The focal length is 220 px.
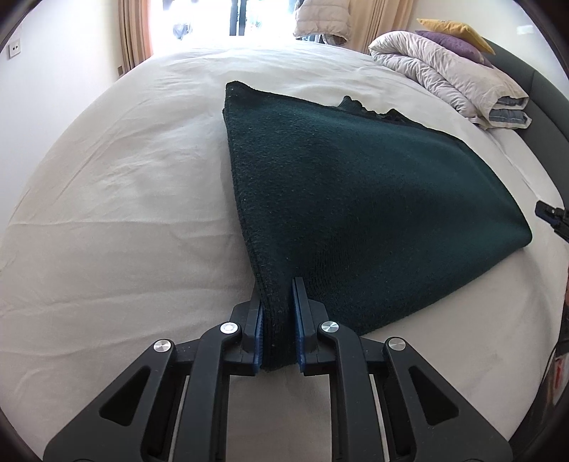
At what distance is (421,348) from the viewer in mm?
115

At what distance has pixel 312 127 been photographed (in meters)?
0.197

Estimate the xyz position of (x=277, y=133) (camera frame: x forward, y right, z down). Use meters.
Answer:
(0.184, -0.002, -0.088)

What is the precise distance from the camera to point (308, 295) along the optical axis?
0.117m

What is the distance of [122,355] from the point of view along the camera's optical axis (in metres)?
0.086

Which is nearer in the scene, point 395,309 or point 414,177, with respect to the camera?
point 395,309

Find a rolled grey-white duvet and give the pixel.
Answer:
[448,74]

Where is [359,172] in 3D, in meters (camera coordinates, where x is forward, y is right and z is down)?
(0.171, 0.067, -0.049)

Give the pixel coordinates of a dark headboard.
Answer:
(533, 92)

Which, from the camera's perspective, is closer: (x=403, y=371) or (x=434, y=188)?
(x=403, y=371)

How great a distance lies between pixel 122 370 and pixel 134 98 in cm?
38.4

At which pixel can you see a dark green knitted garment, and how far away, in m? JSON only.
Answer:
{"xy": [355, 198], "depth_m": 0.154}

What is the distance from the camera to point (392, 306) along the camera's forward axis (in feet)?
0.393

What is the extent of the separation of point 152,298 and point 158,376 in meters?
0.072

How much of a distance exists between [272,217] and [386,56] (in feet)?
5.023

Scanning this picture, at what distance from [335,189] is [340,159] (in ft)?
0.126

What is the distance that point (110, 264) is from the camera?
0.375 feet

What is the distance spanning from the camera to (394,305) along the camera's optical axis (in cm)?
12.0

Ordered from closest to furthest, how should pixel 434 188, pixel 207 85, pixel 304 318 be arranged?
pixel 304 318, pixel 434 188, pixel 207 85

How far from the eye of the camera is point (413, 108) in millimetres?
422

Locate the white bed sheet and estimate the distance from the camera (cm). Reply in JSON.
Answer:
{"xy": [124, 220], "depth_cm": 13.5}
